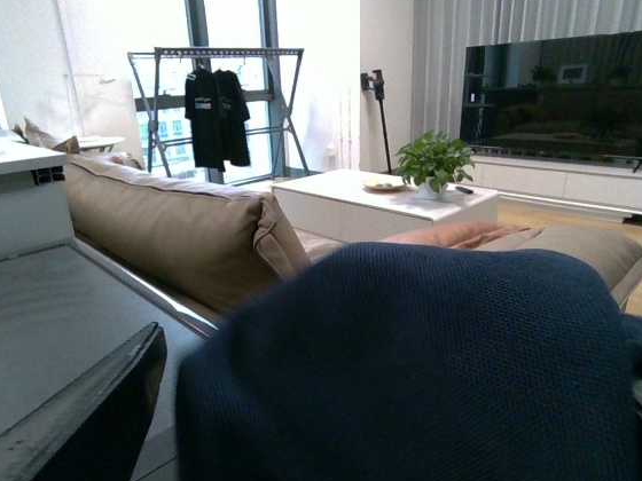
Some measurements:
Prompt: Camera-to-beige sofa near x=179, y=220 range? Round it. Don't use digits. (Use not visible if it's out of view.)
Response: seventy centimetres

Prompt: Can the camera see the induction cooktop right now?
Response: no

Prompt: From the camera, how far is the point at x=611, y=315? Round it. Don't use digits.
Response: eight centimetres

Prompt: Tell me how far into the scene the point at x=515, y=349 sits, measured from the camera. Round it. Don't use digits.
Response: eight centimetres

